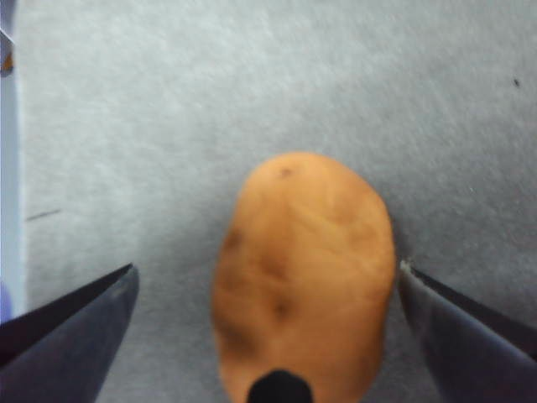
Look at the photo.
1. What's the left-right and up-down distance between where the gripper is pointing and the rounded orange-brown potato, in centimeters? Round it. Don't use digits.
Right: one centimetre, up: two centimetres.
